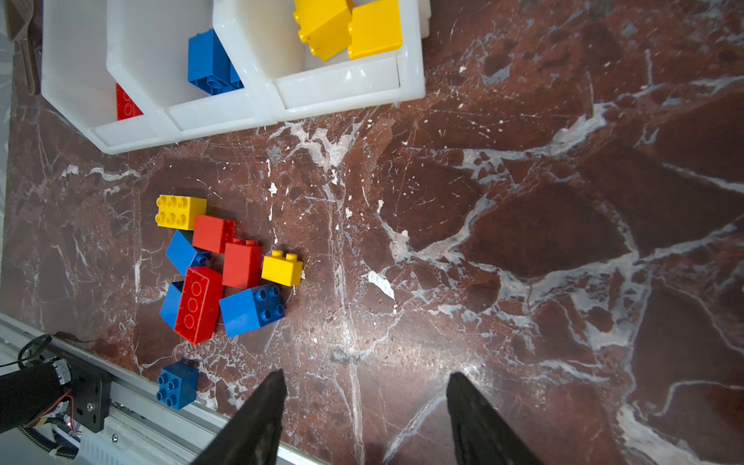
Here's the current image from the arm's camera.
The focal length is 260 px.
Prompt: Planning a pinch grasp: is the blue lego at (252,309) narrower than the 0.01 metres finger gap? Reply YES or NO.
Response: NO

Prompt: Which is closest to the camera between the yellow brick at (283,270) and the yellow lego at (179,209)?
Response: yellow brick

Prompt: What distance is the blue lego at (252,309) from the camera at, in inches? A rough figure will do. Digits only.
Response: 9

